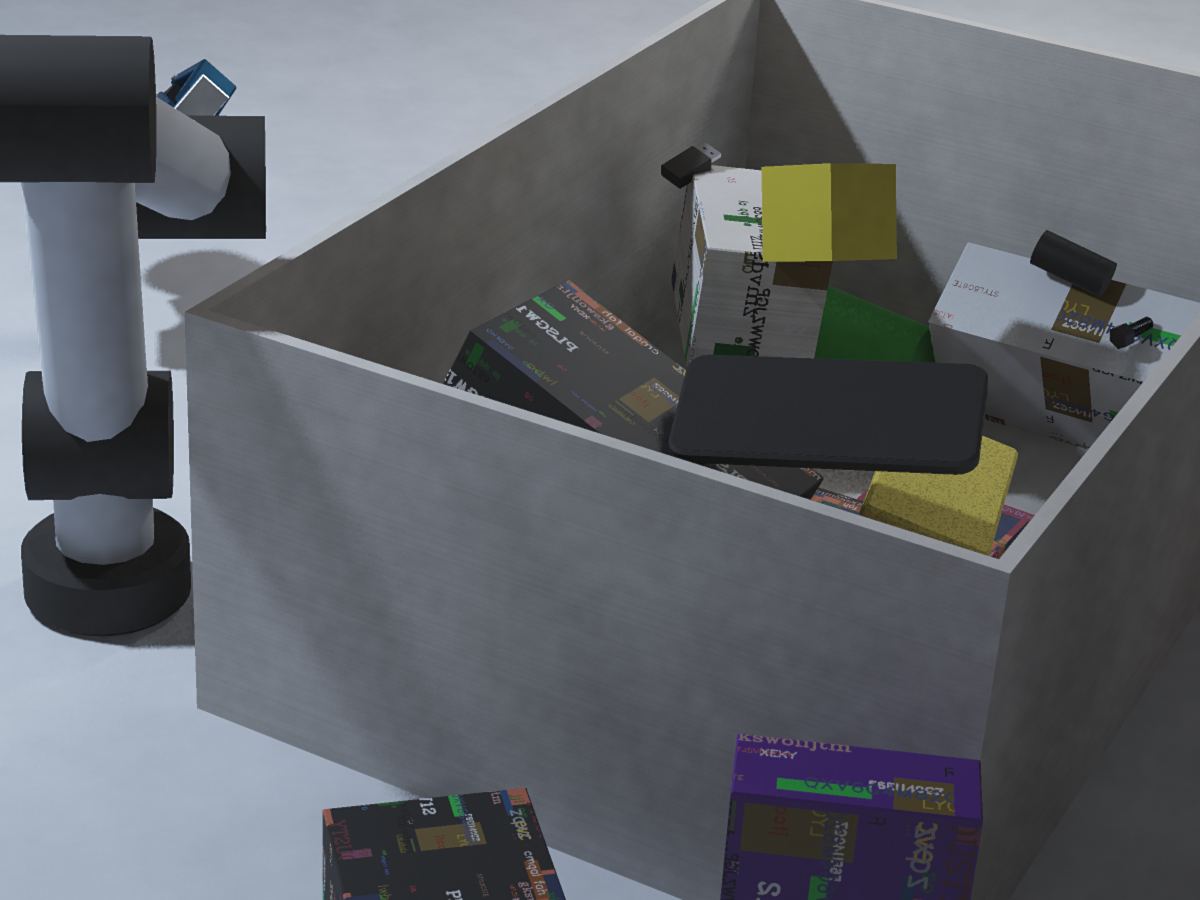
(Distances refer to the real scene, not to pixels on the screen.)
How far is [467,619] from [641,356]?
189 mm

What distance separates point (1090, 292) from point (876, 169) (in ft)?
0.607

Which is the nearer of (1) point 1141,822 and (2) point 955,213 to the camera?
(1) point 1141,822

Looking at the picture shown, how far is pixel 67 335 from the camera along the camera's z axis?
46.98 inches

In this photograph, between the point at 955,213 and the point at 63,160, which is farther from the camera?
the point at 955,213

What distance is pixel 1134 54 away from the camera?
84.67 inches

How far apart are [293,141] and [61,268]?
28.92 inches

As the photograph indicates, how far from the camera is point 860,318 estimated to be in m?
1.507

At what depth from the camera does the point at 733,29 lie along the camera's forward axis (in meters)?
1.571

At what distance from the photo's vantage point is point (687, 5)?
86.59 inches

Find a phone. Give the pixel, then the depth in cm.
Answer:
[831,414], 118.3 cm

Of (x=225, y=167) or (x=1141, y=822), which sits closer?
(x=1141, y=822)

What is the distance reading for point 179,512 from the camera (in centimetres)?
140.2

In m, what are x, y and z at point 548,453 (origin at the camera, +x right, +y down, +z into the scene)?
(-0.022, 0.001, 1.062)

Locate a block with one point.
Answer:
[829, 212]

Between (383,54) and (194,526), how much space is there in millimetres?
939

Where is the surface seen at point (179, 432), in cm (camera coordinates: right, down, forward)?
(-25.1, -1.0, 148.2)

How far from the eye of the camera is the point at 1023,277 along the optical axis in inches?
58.44

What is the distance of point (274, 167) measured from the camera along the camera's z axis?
72.29 inches
